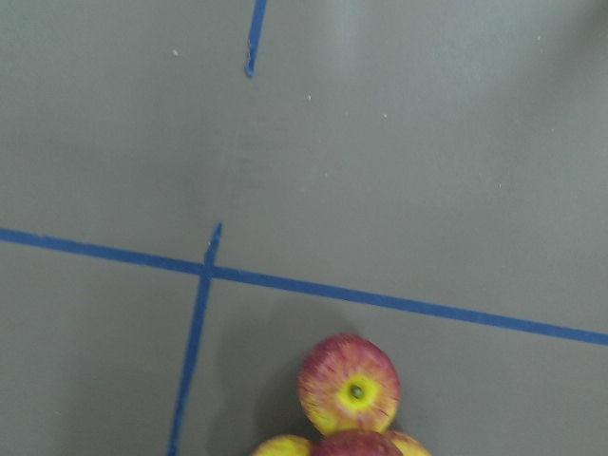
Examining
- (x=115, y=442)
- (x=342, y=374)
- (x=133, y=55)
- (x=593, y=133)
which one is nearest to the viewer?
(x=342, y=374)

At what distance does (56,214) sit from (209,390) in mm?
188

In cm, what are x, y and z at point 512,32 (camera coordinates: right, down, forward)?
(19.8, -18.8, 41.9)

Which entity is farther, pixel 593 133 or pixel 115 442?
pixel 593 133

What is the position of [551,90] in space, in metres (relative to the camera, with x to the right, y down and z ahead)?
(0.234, -0.131, 0.415)

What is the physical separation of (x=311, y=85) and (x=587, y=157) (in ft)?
0.871

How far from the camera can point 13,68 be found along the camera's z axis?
368mm

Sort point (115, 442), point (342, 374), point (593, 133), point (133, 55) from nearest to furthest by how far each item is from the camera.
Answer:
point (342, 374) < point (115, 442) < point (133, 55) < point (593, 133)

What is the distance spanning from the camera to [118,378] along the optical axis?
13.50 inches

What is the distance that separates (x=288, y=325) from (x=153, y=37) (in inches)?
10.79

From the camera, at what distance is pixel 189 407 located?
0.345 meters

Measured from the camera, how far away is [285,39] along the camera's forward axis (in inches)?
15.57

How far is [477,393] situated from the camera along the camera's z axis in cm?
36.9

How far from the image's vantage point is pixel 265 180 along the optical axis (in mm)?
376

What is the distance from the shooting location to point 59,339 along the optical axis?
1.127 ft

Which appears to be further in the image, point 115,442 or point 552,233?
point 552,233

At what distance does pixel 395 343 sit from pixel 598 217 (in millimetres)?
223

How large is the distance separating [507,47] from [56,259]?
0.441 meters

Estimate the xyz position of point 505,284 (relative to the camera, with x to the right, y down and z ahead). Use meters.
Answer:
(0.176, 0.048, 0.385)

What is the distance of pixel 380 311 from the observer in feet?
1.216

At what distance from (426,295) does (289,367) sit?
0.130 metres

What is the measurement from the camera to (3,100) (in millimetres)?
364

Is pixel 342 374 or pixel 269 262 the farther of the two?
pixel 269 262
